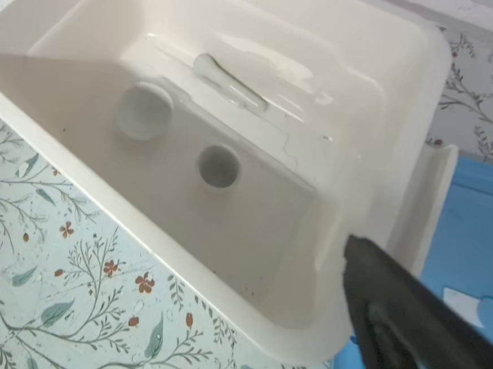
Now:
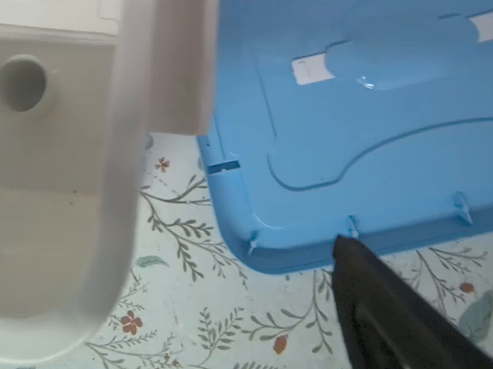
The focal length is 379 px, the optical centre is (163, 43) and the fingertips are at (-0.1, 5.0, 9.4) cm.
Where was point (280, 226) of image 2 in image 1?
out of view
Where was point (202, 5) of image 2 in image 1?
[427, 213]
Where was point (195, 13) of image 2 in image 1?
[415, 214]
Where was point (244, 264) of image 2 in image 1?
out of view
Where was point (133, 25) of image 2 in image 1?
[387, 211]
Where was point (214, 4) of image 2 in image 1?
[436, 216]
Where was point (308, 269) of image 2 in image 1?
out of view
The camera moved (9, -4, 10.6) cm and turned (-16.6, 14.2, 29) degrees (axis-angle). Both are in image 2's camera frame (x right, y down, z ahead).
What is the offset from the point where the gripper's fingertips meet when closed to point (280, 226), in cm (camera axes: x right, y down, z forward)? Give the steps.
In image 1: out of view, so can't triangulate
Estimated depth ≈ 27.0 cm
Right of the camera ≈ 8.3 cm
Down from the camera ≈ 12.3 cm
From the fingertips = (right, down, depth) - fingertips = (8.3, 12.3, 27.0) - (-0.1, 5.0, 9.4) = (8.4, 7.3, 17.6) cm
Is that point where the fingertips would close? no
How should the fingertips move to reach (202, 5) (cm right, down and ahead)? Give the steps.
In image 1: (427, 213)
Lens distortion: small
Without the rotation = (427, 213) rotated by (16.6, -14.2, -29) degrees = (317, -17)
Shift in x = 317 - 202 = 115 px
Pixels from centre = 317 - 163 = 154 px
Depth = (focal length × move right - pixels from centre × move ahead) / shift = (379 × 9 - 154 × 10.6) / 115 = (3411 - 1632.4) / 115 = 1778.6 / 115 = 15.5 cm
Right of the camera = (x - centre x) × depth / focal length = (202 - 163) × 15.5 / 379 = 1.6 cm
Down from the camera = (y - centre y) × depth / focal length = (5 - 43) × 15.5 / 379 = -1.6 cm
From the fingertips = (right, down, depth) - fingertips = (1.6, -1.6, 15.5) - (-0.1, 5.0, 9.4) = (1.7, -6.6, 6.1) cm
Is that point where the fingertips would close? no
